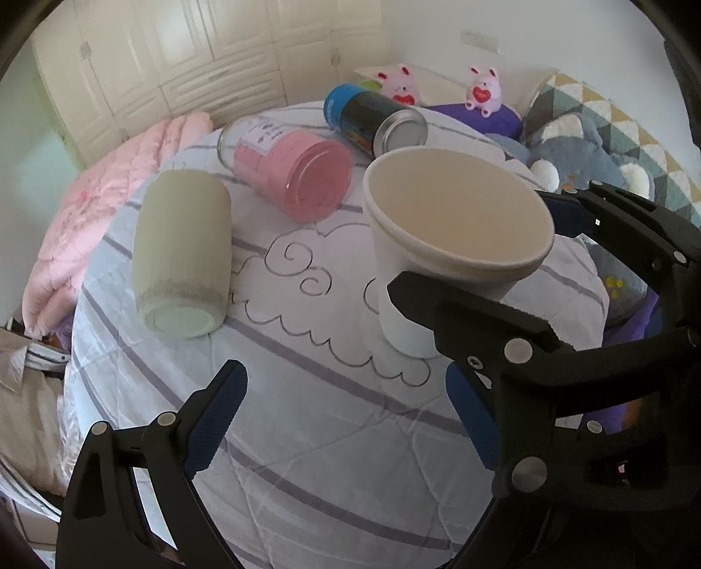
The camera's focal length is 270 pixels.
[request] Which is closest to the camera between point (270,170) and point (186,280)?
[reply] Point (186,280).
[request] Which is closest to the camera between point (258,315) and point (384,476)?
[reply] Point (384,476).
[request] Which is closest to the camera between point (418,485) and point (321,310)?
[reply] Point (418,485).
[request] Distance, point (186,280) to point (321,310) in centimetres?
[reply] 8 centimeters.
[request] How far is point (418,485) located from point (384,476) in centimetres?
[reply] 2 centimeters.
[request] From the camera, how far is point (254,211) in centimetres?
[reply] 22 centimeters.
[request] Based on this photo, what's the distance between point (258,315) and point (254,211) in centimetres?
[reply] 10 centimeters.
